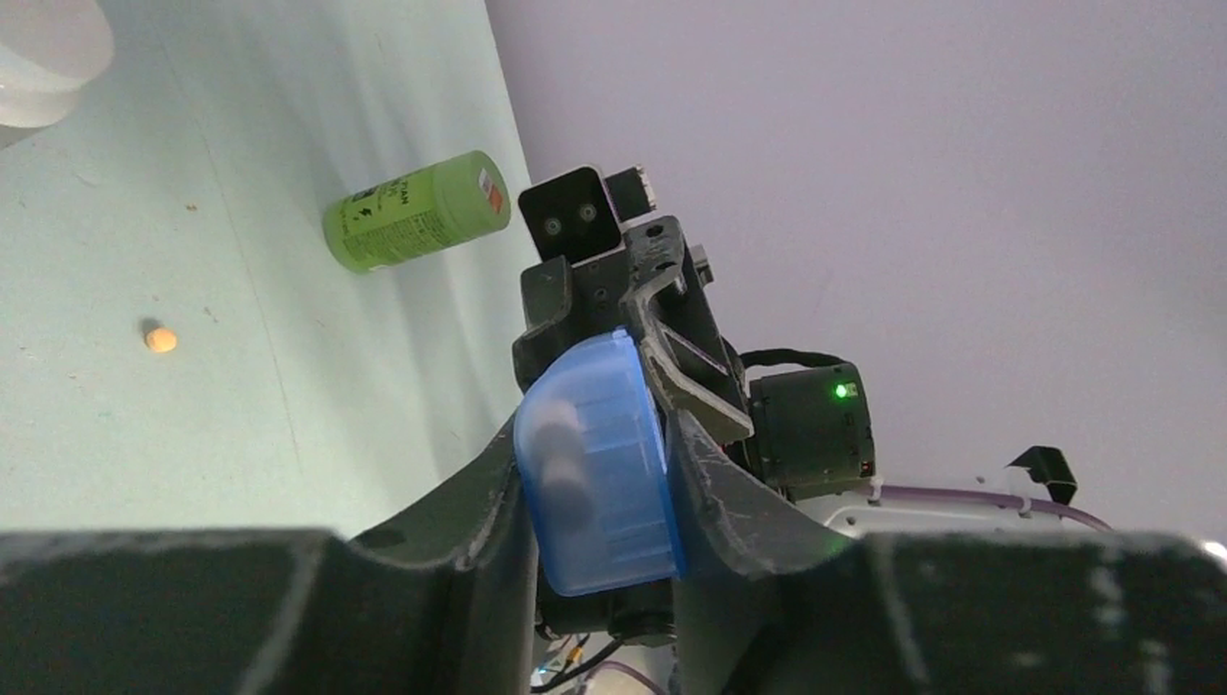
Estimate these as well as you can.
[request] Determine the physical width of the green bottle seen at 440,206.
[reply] In reality, the green bottle seen at 440,206 is 46 mm wide.
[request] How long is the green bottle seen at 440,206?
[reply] The length of the green bottle seen at 440,206 is about 116 mm.
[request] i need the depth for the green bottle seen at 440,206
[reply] The camera's distance to the green bottle seen at 440,206 comes out to 361 mm.
